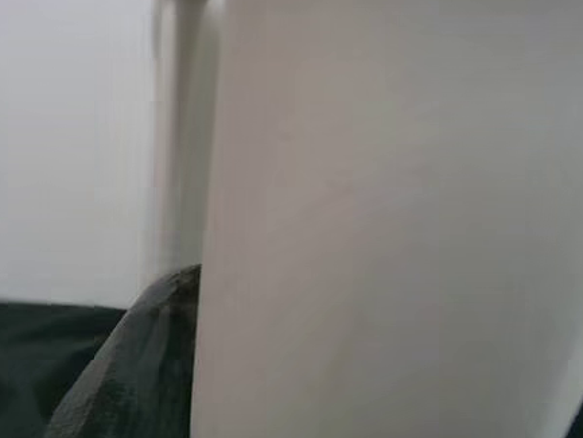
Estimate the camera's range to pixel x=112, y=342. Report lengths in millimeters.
The depth is 72 millimeters.
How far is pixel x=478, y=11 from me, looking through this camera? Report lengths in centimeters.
Approximately 4.7 centimeters.
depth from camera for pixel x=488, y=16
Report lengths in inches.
About 1.9 inches from the camera.
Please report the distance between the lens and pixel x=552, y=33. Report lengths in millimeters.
That's 48 millimeters.
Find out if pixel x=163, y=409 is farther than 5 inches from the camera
no
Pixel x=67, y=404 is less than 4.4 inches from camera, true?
yes
